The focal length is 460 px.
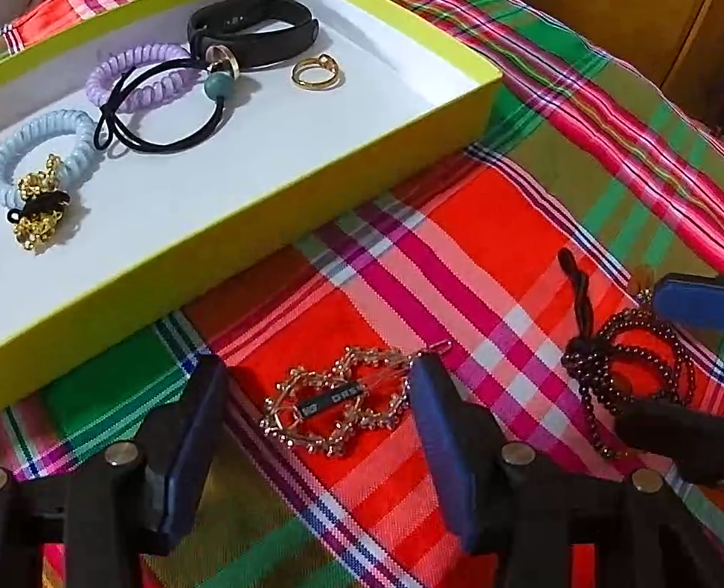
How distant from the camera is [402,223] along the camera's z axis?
0.514 feet

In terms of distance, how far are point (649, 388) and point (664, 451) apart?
3.8 centimetres

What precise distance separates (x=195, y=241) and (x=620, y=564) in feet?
0.383

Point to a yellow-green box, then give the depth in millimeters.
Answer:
[339, 175], 130 millimeters

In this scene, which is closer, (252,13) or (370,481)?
(370,481)

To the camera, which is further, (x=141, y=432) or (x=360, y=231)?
(x=360, y=231)

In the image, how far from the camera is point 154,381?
0.120 meters

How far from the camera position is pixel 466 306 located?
14.5 cm

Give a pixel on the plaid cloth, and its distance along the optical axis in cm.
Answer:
(473,257), 15.3 cm

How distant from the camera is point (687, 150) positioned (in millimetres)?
208

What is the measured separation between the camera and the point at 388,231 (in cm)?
15.5

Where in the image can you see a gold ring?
(317, 74)

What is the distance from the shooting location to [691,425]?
0.095 metres

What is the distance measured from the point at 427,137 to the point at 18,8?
63.9 cm

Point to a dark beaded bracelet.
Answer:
[629, 365]

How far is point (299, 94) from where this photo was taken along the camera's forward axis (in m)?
0.183

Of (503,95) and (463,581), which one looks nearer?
(463,581)

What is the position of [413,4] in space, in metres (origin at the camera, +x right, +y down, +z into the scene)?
(0.036, -0.176, 0.240)

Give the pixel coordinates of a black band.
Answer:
(250, 30)

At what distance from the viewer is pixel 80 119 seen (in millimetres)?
154

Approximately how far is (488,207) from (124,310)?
0.421ft

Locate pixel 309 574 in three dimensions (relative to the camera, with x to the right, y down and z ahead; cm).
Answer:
(-1.1, 7.3, 10.2)
